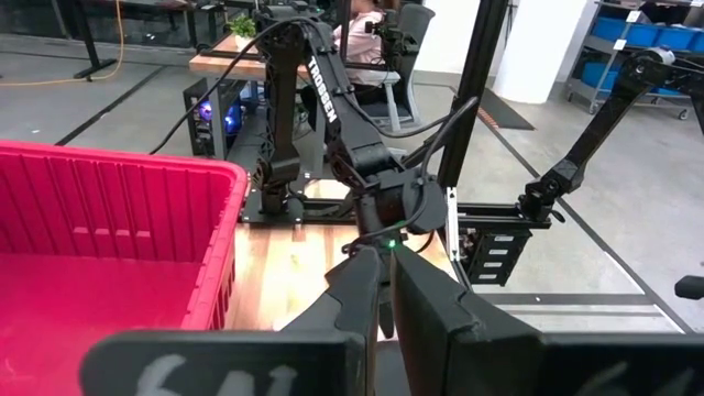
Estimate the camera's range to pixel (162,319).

0.54 m.

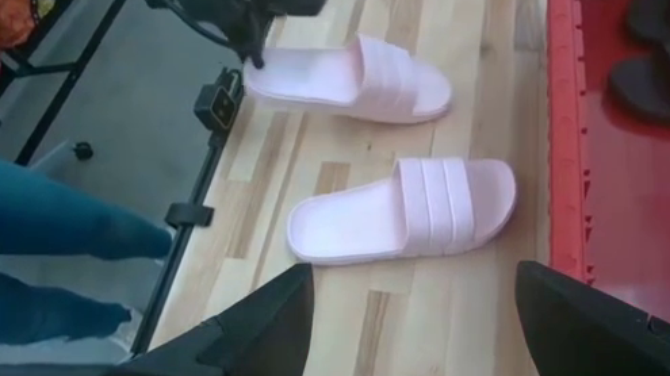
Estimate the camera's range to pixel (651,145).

0.45 m.

